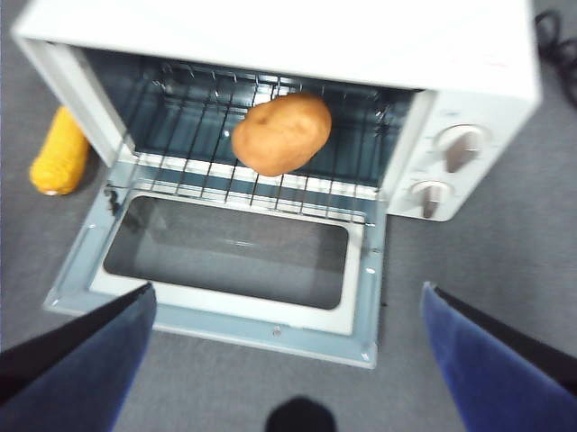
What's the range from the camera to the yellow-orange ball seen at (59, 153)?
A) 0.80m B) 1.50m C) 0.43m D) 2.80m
C) 0.43m
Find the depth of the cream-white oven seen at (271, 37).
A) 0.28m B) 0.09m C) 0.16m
A) 0.28m
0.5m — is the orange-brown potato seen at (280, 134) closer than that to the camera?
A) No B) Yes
B) Yes
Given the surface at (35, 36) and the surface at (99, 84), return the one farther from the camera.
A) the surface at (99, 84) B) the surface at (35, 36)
A) the surface at (99, 84)
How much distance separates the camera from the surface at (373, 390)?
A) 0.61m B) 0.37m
B) 0.37m
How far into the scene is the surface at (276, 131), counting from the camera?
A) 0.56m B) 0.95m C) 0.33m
C) 0.33m
